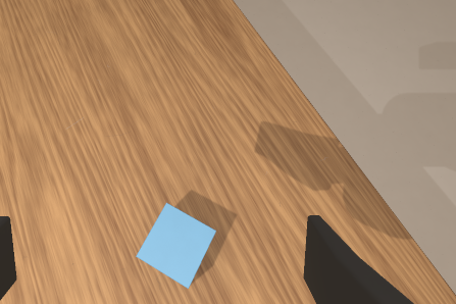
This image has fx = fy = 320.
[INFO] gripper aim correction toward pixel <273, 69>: Right by 12 centimetres and up by 4 centimetres
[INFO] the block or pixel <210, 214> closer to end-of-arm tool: The block
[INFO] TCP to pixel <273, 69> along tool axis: 33 centimetres
